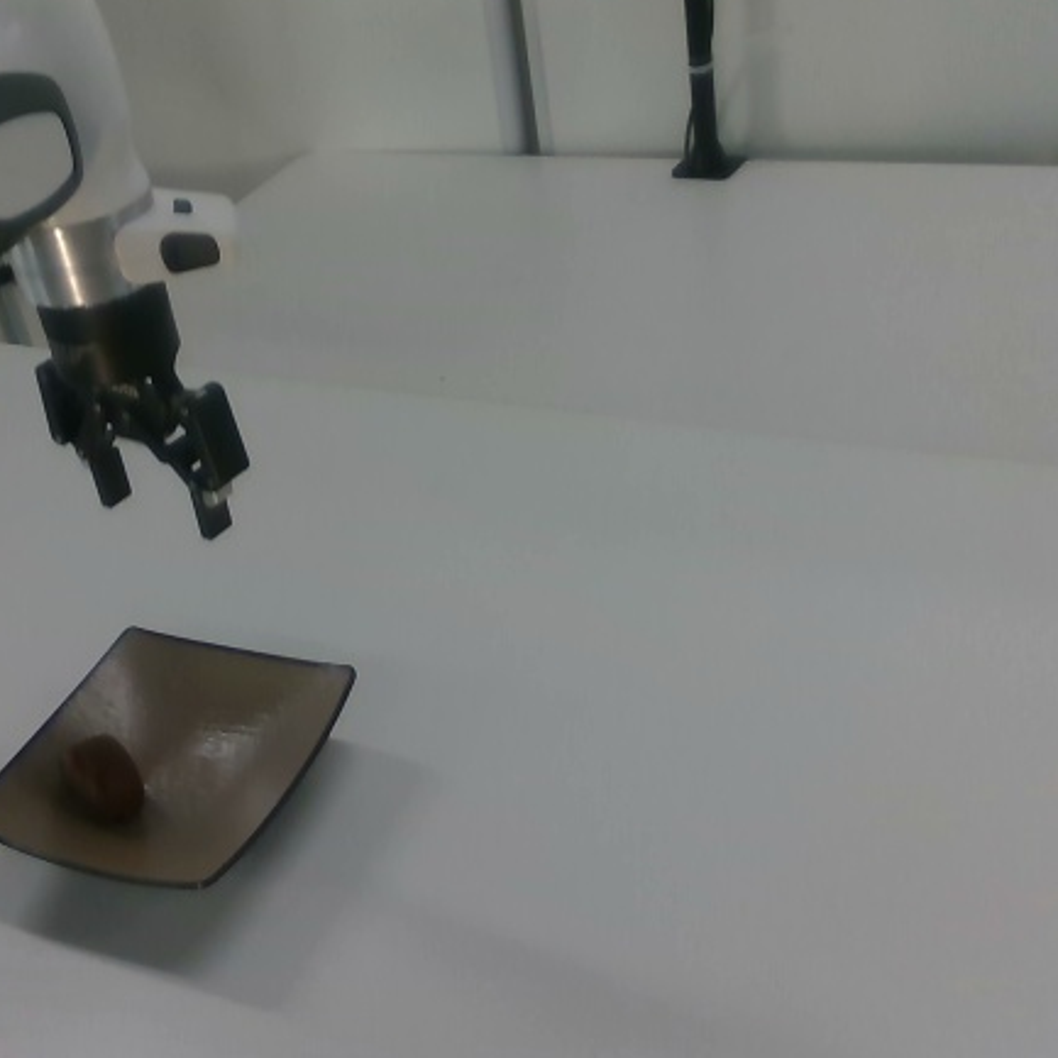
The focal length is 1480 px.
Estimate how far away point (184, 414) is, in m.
0.854
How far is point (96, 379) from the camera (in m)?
0.855
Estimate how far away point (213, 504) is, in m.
0.898
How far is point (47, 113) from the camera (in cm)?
73.8
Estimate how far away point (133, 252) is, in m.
0.817
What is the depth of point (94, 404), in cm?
89.5
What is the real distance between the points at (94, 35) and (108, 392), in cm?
21.6
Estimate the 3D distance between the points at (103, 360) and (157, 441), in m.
0.062
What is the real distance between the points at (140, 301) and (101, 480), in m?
0.158
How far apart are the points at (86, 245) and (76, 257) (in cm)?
0.9
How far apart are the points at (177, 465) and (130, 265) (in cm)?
13.1
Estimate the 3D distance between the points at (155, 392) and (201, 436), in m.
0.040
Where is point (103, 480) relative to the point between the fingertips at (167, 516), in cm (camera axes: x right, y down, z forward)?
-4.3, -2.3, 1.0
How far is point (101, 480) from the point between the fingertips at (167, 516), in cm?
5.0
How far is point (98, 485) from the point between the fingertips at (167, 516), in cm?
5.1
